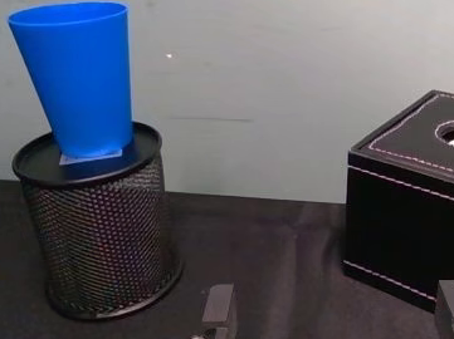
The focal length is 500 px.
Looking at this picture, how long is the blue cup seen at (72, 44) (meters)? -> 0.093 m
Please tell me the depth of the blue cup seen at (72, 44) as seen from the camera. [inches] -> 10.0 in
